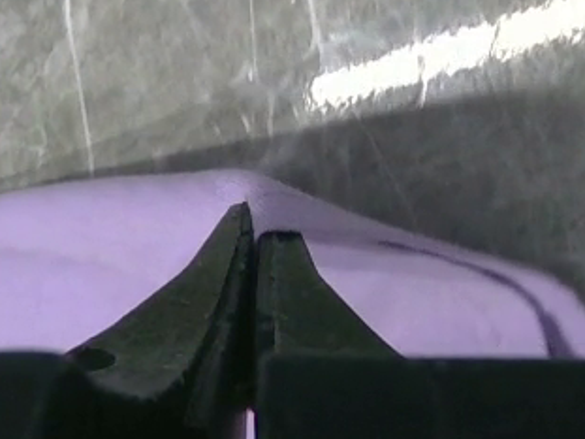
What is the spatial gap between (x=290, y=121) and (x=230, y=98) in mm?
24

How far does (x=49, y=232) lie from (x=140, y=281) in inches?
2.11

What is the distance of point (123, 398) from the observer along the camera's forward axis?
0.145 ft

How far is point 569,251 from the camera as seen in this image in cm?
17.0

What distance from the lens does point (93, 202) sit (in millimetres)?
278

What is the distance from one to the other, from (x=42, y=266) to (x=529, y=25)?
228 mm

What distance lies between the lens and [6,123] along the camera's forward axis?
1.049 feet

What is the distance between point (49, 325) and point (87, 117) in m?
0.097

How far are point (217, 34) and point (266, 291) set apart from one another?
0.138 m

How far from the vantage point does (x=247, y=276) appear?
10.8cm

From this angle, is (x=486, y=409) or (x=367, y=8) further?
(x=367, y=8)

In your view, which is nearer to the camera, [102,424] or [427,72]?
[102,424]

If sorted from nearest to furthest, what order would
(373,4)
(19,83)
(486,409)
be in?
(486,409) < (373,4) < (19,83)

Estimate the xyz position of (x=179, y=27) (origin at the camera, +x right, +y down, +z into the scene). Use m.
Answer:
(-0.036, -0.061, 0.230)

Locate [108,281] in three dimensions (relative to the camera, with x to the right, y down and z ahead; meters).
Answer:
(-0.070, 0.023, 0.286)

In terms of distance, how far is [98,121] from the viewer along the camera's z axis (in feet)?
0.899

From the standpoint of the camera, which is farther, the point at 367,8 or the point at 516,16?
the point at 367,8

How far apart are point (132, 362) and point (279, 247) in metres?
0.045

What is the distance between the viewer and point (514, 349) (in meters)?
0.185

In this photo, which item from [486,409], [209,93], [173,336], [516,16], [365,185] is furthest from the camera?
[209,93]

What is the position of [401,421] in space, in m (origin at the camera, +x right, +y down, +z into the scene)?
(0.005, 0.009, 0.033)

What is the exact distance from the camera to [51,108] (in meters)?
0.293

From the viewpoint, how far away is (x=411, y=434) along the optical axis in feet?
0.108
